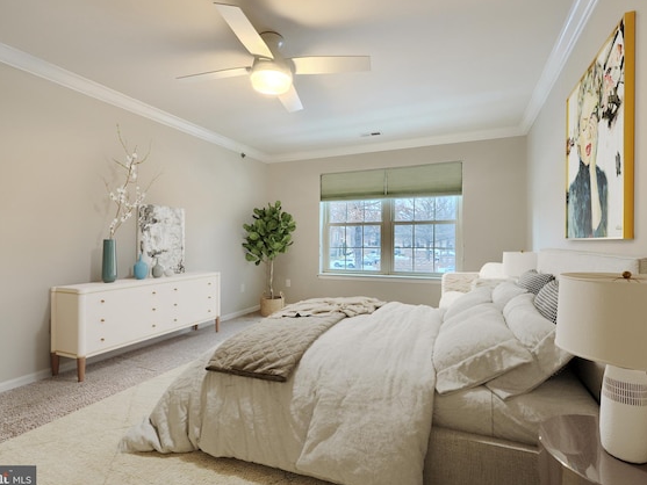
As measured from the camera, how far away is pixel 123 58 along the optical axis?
2.68 meters

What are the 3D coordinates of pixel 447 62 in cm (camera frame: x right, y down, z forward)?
(102, -148, 268)

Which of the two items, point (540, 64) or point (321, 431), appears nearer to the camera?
point (321, 431)

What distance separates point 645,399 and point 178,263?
4.06 m

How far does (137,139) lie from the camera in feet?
11.7

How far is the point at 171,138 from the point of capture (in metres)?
3.97

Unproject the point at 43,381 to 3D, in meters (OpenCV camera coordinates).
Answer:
(-2.30, 1.14, 2.71)

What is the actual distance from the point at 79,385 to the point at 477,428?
2902 millimetres

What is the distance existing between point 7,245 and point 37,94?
1261mm

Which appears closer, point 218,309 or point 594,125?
point 594,125

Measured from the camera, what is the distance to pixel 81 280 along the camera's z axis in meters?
3.08

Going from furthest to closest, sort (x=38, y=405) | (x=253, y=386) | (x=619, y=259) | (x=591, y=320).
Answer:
(x=38, y=405) > (x=253, y=386) > (x=619, y=259) > (x=591, y=320)

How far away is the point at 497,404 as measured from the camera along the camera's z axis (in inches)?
50.5

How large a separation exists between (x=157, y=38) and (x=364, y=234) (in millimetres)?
3674

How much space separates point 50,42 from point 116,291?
1979 mm

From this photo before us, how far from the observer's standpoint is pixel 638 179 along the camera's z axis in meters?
1.42

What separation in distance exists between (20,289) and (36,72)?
1.77 metres

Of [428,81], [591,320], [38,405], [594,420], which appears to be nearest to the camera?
[591,320]

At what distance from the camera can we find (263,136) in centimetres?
463

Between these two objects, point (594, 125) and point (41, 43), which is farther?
point (41, 43)

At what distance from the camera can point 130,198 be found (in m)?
3.51

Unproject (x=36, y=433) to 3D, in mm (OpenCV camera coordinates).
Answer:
(-1686, 1125, 1943)

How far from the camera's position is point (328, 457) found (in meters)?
1.35
